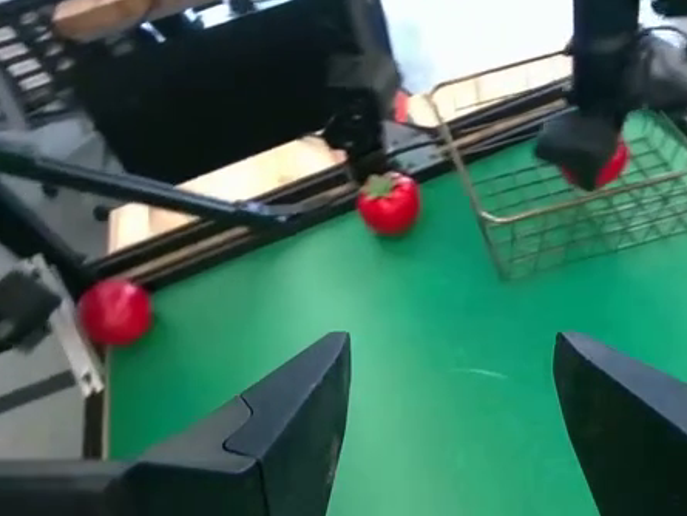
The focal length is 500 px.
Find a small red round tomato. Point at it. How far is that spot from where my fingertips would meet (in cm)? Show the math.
Where the fingertips would meet: at (466, 362), depth ≈ 10.9 cm
Small red round tomato: at (391, 192), depth ≈ 55.8 cm
Forward = object depth - fingertip depth = 55.8 - 10.9 = 44.9 cm
Right of the fingertips ≈ -4.0 cm
Down from the fingertips ≈ -11.2 cm
Straight-line distance = √(forward² + right² + down²) = √(44.9² + (-4.0)² + (-11.2)²) = 46.4 cm
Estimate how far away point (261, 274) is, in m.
0.592
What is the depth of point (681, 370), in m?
0.439
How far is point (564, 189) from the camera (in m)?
0.596
